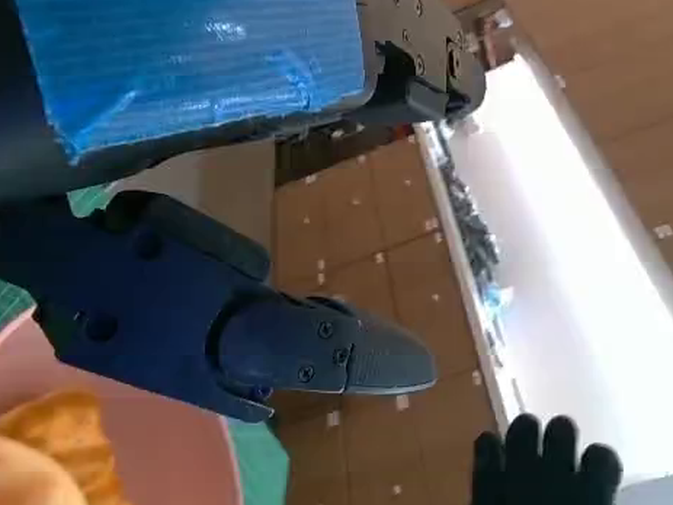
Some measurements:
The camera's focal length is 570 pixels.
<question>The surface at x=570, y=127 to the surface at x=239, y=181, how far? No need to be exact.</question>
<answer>Looks like 154 cm.</answer>
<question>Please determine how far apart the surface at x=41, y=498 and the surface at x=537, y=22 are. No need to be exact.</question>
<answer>About 327 cm, straight-line.</answer>
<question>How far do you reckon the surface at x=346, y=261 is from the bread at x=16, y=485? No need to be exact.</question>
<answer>roughly 228 cm</answer>
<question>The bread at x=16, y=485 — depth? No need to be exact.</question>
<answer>Looks like 23 cm.</answer>
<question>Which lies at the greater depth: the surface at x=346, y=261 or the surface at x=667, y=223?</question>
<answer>The surface at x=346, y=261, I'd say.</answer>
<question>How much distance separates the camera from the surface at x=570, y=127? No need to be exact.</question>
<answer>It's about 249 cm away.</answer>
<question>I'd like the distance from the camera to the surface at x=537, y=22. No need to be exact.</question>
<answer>It's about 296 cm away.</answer>
